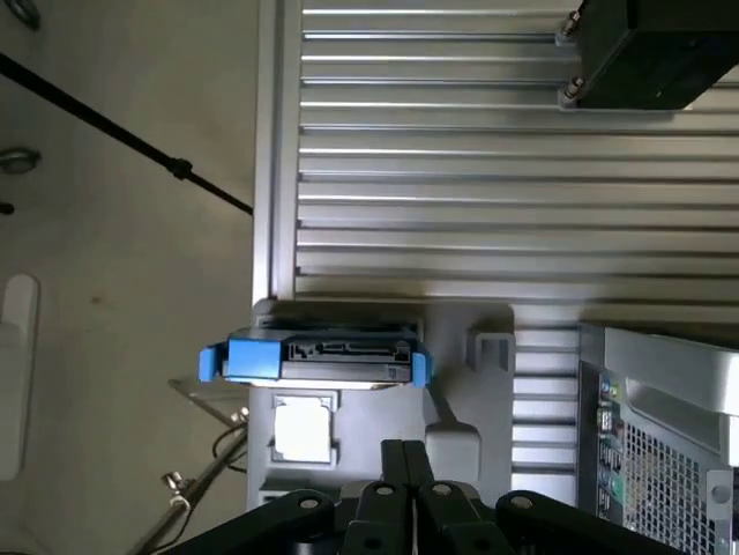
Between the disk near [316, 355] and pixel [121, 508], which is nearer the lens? The nearer one is the disk near [316, 355].
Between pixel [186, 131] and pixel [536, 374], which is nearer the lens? The nearer one is pixel [536, 374].
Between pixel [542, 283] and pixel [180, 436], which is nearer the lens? The nearer one is pixel [542, 283].
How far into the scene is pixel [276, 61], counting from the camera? Approximately 392 millimeters.
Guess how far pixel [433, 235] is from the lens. It's roughly 382 millimeters from the lens.
